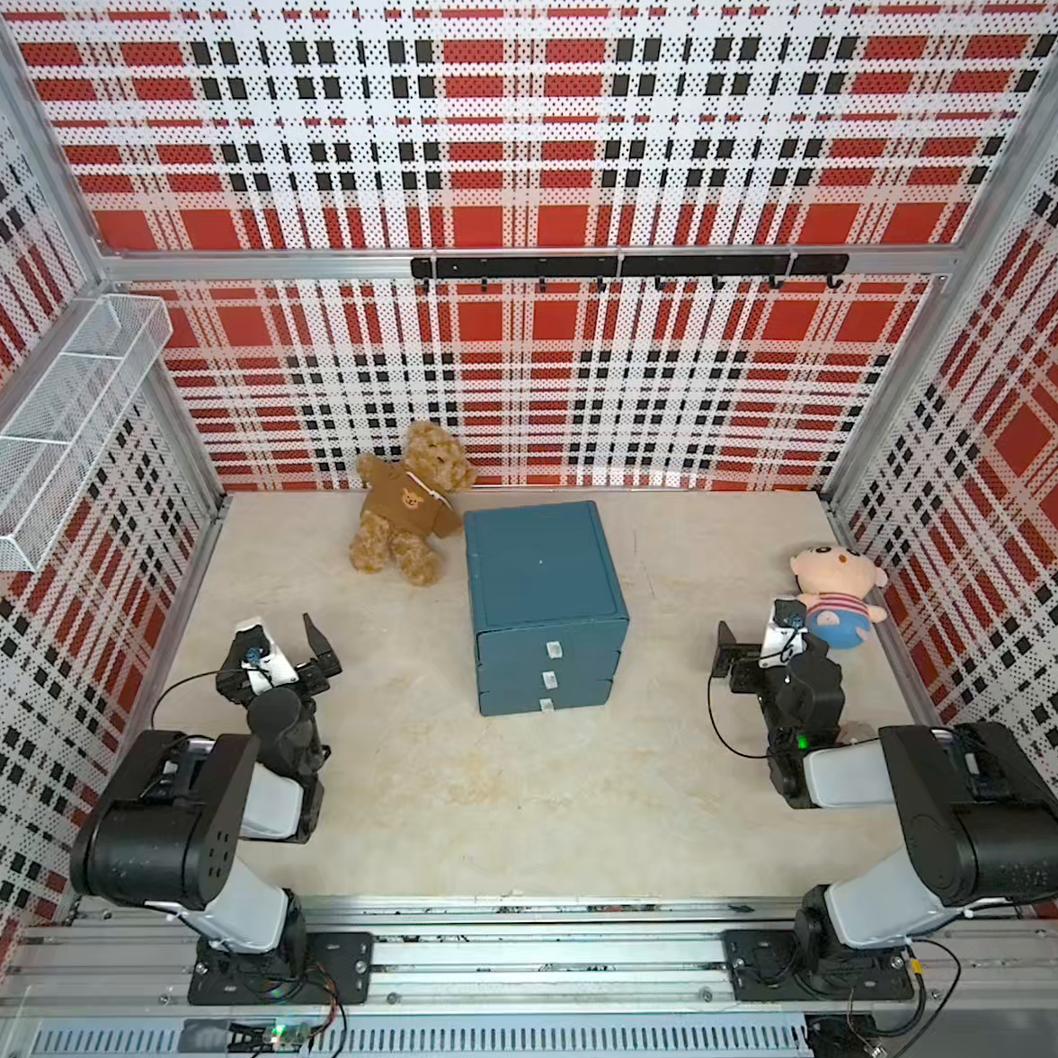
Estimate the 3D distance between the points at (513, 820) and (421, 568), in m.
0.409
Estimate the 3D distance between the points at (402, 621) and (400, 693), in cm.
11.8
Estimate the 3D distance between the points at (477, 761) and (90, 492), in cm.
66.1
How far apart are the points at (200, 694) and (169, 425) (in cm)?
52.6
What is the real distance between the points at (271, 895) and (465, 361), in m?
0.800
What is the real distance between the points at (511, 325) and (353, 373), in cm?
27.1
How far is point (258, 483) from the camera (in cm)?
127.9
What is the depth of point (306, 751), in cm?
72.6
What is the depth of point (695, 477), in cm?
127.7
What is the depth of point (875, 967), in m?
0.683
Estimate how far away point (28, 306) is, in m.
0.799
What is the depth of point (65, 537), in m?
0.865
